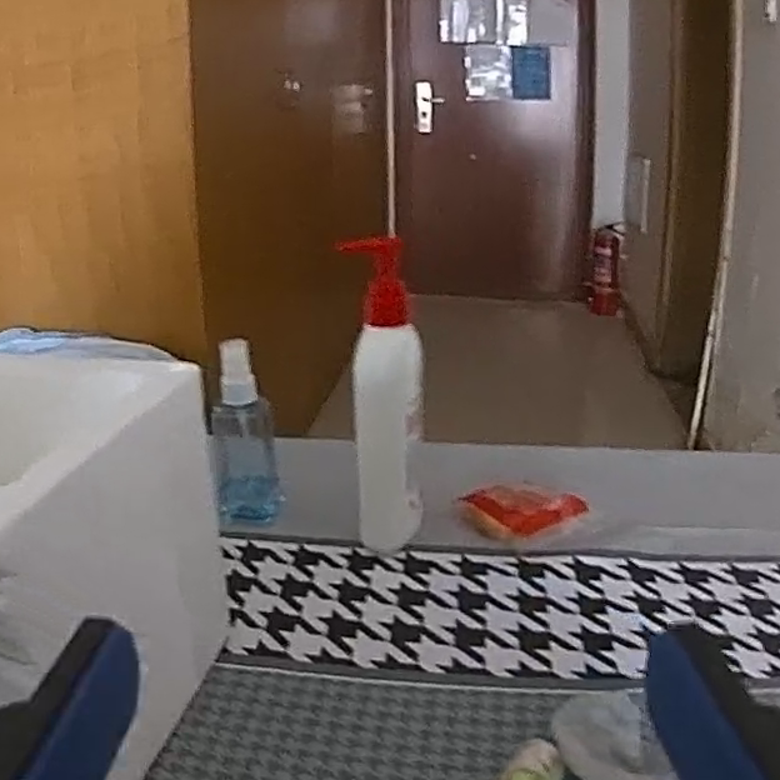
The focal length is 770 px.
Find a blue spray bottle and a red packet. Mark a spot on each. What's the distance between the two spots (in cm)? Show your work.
Blue spray bottle: at (243, 449), depth ≈ 51.5 cm
Red packet: at (521, 514), depth ≈ 49.2 cm
Difference in the image plane ≈ 19.0 cm
Depth difference = 51.5 − 49.2 = 2.3 cm
Distance = √(difference in the image plane² + depth difference²) = √(19.0² + 2.3²) = 19.1 cm
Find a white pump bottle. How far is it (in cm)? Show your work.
Location: (386, 411)
Opposite edges: (376, 238), (398, 547)
Span in pixels = √((398 − 376)² + (547 − 238)²) = 310 px
Actual span ≈ 19.5 cm
Distance = focal length × actual span / span in pixels = 770 × 19.5 / 310 = 48.4 cm
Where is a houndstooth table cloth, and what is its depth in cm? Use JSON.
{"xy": [390, 611], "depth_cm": 43.8}
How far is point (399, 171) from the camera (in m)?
3.77
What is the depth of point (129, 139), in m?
1.41
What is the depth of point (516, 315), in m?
3.65
